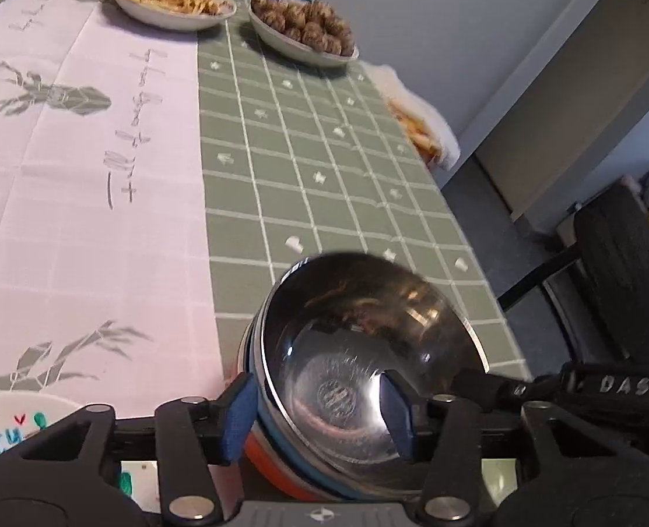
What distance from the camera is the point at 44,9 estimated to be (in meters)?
0.409

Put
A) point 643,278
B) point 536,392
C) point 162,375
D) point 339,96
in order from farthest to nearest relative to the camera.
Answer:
point 643,278, point 339,96, point 162,375, point 536,392

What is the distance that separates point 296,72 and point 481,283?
0.379 m

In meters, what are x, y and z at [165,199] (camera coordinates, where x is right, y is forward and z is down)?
(-0.123, 0.318, -0.050)

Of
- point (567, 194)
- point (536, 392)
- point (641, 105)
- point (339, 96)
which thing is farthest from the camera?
point (567, 194)

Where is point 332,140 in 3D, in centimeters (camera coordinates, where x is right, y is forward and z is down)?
(1.0, 49.3, -14.3)

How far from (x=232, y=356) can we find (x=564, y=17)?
152.7cm

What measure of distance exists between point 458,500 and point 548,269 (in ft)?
3.176

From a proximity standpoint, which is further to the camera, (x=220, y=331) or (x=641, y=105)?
(x=641, y=105)

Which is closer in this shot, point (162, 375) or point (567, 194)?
point (162, 375)

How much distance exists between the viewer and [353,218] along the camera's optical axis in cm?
41.4

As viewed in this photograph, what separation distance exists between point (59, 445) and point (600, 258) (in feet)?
3.167

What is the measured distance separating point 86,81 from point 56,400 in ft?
1.086

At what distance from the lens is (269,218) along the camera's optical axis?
0.359 metres

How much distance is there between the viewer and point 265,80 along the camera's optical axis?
20.41 inches

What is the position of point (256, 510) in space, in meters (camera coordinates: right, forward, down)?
(-0.010, 0.059, 0.038)

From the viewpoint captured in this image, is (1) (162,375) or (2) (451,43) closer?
(1) (162,375)

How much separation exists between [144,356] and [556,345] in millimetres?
2062

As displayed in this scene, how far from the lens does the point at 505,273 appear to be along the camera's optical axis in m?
2.010

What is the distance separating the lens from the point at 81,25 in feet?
1.372

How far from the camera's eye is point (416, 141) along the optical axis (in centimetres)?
99.2

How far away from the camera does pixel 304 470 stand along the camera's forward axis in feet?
0.529

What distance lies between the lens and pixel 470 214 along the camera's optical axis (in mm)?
2195
